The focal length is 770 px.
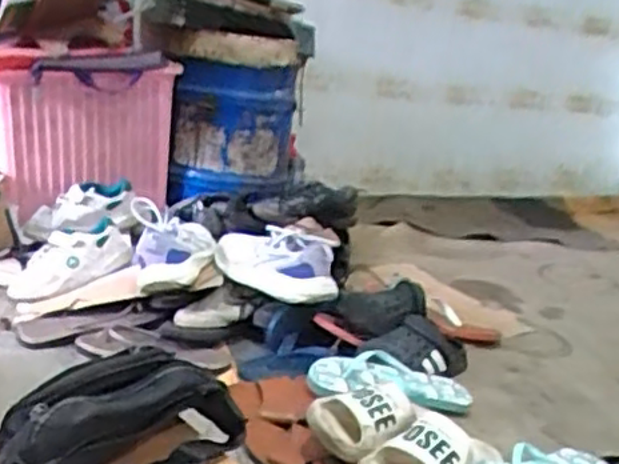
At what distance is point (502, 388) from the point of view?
128.1cm

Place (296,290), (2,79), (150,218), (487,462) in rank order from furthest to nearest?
(2,79), (150,218), (296,290), (487,462)

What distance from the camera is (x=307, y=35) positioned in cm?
189.9

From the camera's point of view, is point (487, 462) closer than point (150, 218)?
Yes

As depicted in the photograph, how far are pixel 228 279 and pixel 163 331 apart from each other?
0.14 meters

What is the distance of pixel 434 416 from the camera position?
94.1cm

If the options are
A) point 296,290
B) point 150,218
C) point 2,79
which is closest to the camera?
point 296,290

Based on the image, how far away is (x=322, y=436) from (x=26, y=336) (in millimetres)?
582

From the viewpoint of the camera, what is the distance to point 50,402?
2.407 feet

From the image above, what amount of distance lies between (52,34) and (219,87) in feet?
1.27

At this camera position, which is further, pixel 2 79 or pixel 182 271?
pixel 2 79

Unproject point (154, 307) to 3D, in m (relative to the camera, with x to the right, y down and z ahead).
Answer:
(-0.262, 0.127, 1.286)

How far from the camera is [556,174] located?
2639 mm

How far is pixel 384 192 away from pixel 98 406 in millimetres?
1593

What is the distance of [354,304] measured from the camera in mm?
1266

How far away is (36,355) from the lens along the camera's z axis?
1215mm

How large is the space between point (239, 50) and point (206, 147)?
24.0cm

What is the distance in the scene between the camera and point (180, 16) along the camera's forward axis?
1751 mm

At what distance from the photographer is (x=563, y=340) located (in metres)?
1.47

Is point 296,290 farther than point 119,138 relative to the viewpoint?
No

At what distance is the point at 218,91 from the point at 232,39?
125 mm

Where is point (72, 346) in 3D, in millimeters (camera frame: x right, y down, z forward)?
(-388, 187, 1249)

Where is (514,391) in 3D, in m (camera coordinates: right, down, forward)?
(0.338, 0.263, 1.273)
